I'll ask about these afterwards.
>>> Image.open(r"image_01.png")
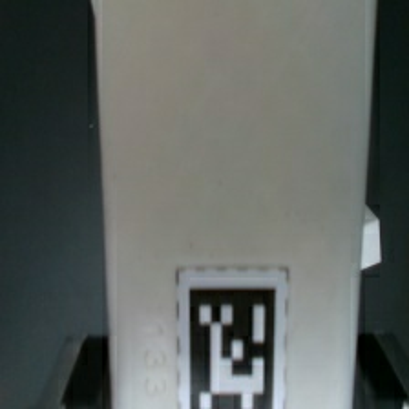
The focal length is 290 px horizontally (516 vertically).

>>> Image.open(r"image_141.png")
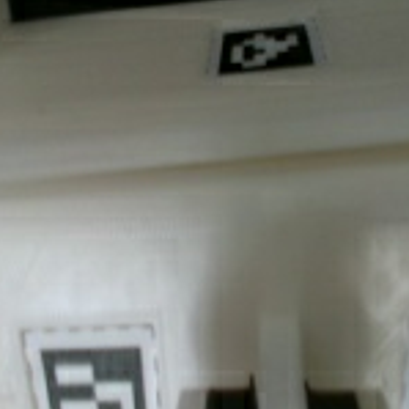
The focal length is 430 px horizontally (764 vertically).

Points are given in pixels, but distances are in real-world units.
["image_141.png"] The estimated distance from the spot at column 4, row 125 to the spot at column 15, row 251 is 13 mm.
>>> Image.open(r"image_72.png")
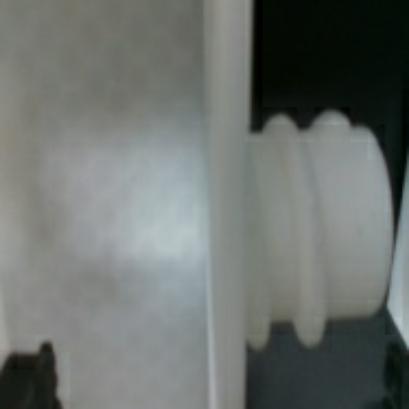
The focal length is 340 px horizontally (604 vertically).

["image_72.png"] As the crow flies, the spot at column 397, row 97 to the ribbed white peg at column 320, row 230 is 52 mm.
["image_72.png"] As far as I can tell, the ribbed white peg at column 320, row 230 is 58 mm from the camera.
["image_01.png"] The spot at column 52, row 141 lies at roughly 237 mm from the camera.
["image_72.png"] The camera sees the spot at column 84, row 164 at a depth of 90 mm.
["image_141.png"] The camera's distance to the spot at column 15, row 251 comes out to 82 mm.
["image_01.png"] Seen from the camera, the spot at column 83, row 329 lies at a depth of 269 mm.
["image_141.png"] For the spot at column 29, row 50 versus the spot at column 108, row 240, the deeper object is the spot at column 29, row 50.
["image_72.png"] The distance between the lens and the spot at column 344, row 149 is 61 mm.
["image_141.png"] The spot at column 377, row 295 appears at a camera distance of 77 mm.
